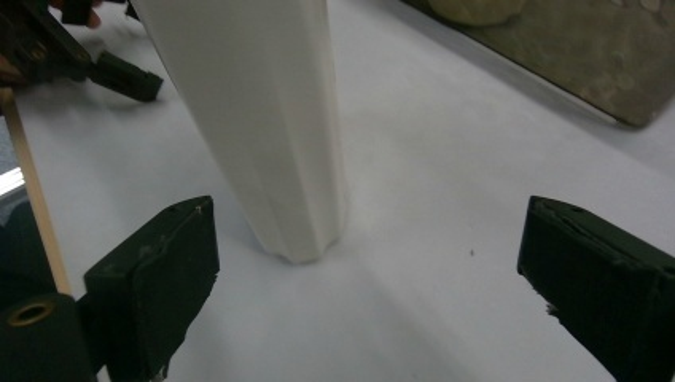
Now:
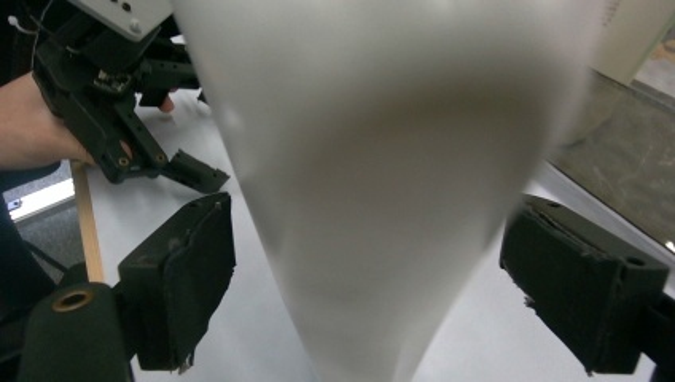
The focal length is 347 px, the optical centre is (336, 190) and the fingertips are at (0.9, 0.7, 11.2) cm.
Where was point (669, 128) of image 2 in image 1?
out of view
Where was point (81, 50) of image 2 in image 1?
out of view
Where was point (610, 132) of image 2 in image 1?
out of view
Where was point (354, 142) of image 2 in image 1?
out of view
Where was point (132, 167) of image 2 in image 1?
[51, 64]
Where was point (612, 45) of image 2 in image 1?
out of view
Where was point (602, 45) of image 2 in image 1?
out of view
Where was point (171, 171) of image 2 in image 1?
[96, 71]
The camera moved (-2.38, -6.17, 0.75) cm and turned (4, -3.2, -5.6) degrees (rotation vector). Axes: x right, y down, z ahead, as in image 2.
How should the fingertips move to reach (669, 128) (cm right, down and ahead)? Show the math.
In image 1: out of view, so can't triangulate
Depth: about 17.8 cm
Right of the camera = (x - centre x) * depth / focal length = (669 - 336) * 17.8 / 347 = 17.1 cm
Down from the camera = (y - centre y) * depth / focal length = (128 - 190) * 17.8 / 347 = -3.2 cm
From the fingertips = (right, down, depth) - fingertips = (17.1, -3.2, 17.8) - (0.9, 0.7, 11.2) = (16.2, -3.9, 6.6) cm
Between the fingers? no
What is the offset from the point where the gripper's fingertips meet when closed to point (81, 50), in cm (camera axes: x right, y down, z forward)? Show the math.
In image 1: out of view, so can't triangulate
Depth: about 20.5 cm
Right of the camera: about -15.2 cm
Down from the camera: about -8.4 cm
From the fingertips = (right, down, depth) - fingertips = (-15.2, -8.4, 20.5) - (0.9, 0.7, 11.2) = (-16.1, -9.1, 9.3) cm
Between the fingers? no
